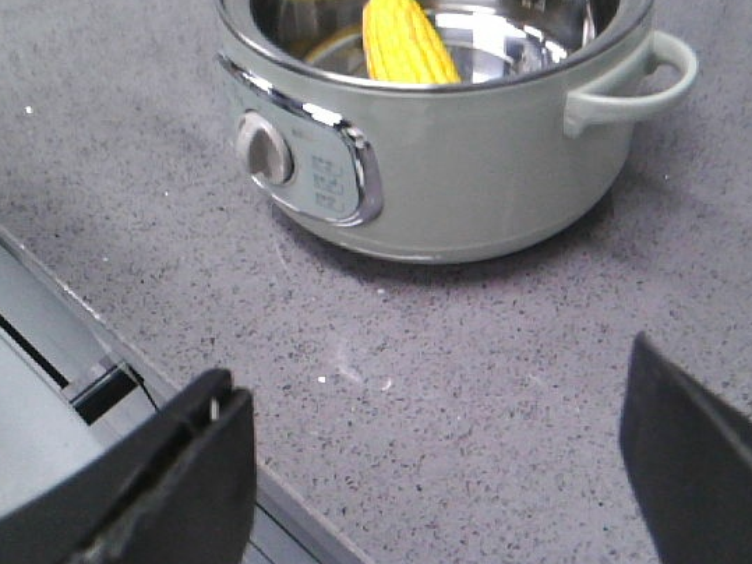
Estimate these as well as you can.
**For alignment with the round knob, what lateral step should the arm take?
A: right 3.3 inches
B: left 3.3 inches**
B: left 3.3 inches

**sideways + vertical offset from gripper axis to the pot handle at pixel <586, 108>
A: left 2.8 inches / up 0.4 inches
B: right 2.8 inches / up 0.4 inches**
B: right 2.8 inches / up 0.4 inches

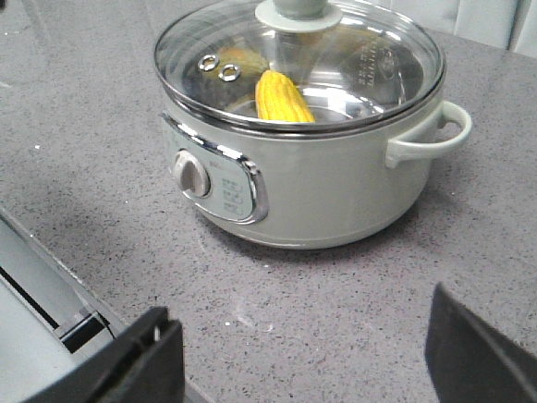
**For alignment with the round knob at pixel <189, 175>, what lateral step should the arm take?
A: right 3.4 inches
B: left 3.4 inches**
B: left 3.4 inches

**sideways + vertical offset from gripper axis to the corn at pixel <280, 101>
(in inches)**
Left 0.7 inches / up 0.8 inches

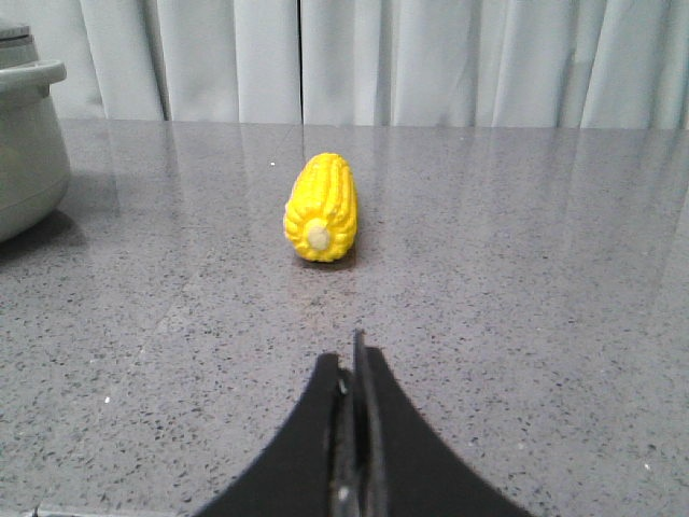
**For alignment with the pot handle, what lateral step should the arm take?
A: left 7.3 inches
B: right 7.3 inches**
A: left 7.3 inches

